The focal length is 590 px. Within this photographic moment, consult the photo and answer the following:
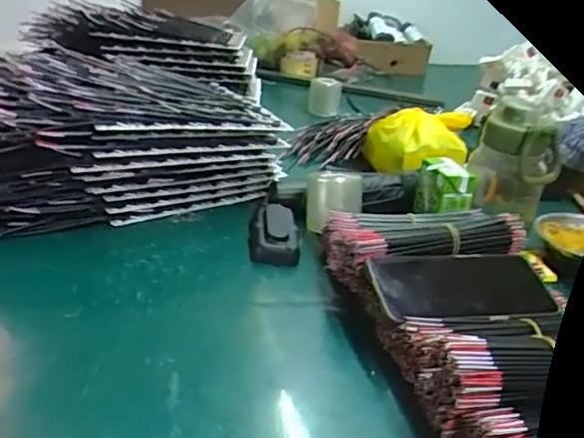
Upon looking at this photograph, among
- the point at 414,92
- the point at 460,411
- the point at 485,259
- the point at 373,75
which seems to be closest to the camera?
the point at 460,411

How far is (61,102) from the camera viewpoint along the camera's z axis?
1.918ft

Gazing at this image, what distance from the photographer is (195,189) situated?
693mm

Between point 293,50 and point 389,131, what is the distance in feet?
1.84

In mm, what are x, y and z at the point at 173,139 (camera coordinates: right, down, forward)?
(-130, -87, 647)

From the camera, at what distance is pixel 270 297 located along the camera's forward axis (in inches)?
22.18

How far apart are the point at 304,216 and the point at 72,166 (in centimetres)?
27.0

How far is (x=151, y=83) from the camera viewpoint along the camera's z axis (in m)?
0.71

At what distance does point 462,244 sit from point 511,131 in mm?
159

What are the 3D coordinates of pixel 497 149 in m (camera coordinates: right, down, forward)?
(0.228, -0.077, 0.650)

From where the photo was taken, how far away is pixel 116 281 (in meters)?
0.54

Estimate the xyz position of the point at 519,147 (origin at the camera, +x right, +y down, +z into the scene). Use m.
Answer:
(0.241, -0.076, 0.621)

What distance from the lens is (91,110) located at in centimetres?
58.9

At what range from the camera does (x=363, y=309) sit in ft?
1.81

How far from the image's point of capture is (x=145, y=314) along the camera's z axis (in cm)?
50.7

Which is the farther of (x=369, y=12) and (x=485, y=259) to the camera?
(x=369, y=12)

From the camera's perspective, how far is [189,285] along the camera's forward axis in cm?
56.9

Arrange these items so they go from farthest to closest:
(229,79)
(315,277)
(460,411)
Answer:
(229,79)
(315,277)
(460,411)

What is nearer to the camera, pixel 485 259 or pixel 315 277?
pixel 485 259

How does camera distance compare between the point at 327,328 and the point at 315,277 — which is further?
the point at 315,277

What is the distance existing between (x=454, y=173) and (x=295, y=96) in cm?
66.6

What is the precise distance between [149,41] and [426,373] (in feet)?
2.37

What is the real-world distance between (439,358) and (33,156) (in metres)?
0.43
